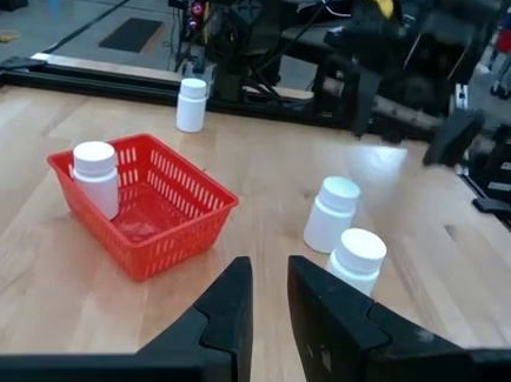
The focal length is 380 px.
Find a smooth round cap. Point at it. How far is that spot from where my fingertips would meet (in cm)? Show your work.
Where the fingertips would meet: pixel (266, 268), depth ≈ 11.0 cm
Smooth round cap: pixel (93, 152), depth ≈ 34.6 cm
Forward = object depth - fingertip depth = 34.6 - 11.0 = 23.6 cm
Right of the fingertips ≈ -13.5 cm
Down from the fingertips ≈ -6.4 cm
Total distance = sqrt(forward^2 + right^2 + down^2) = sqrt(23.6^2 + (-13.5)^2 + (-6.4)^2) = 27.9 cm
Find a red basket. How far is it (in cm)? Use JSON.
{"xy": [174, 202], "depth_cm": 40.5}
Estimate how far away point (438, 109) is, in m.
0.360
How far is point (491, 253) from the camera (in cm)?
42.8
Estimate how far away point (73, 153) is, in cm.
34.1
